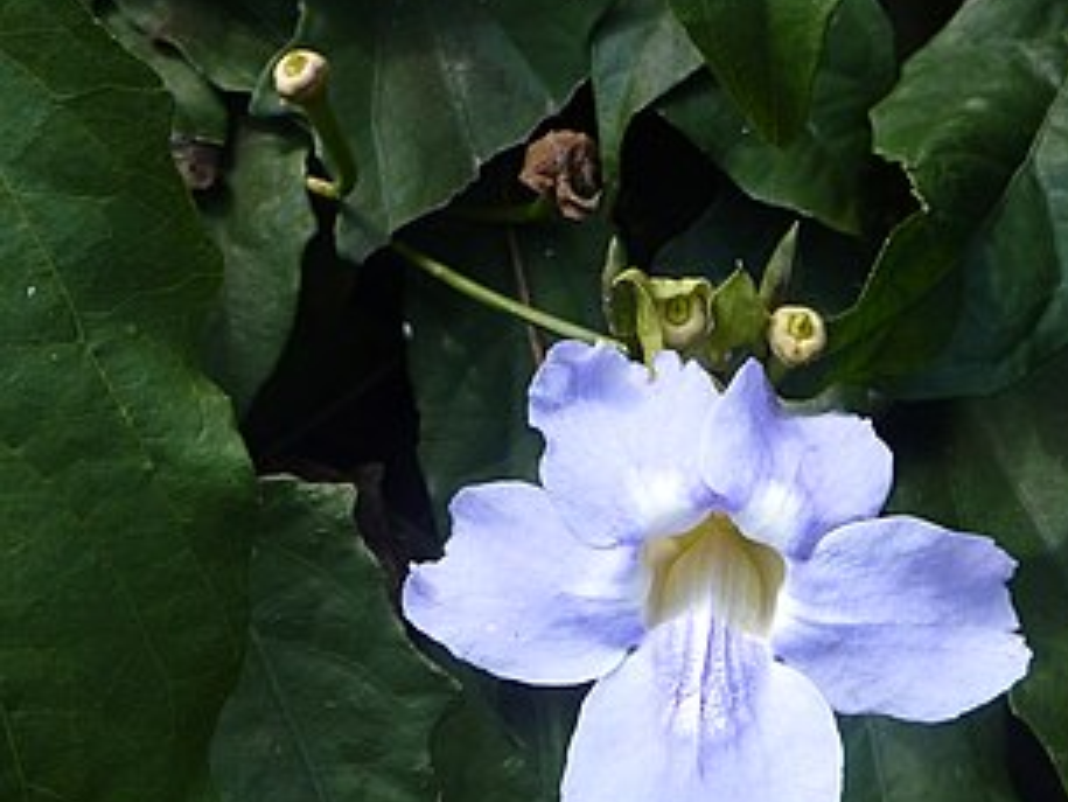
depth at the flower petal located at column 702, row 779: 42.2 centimeters
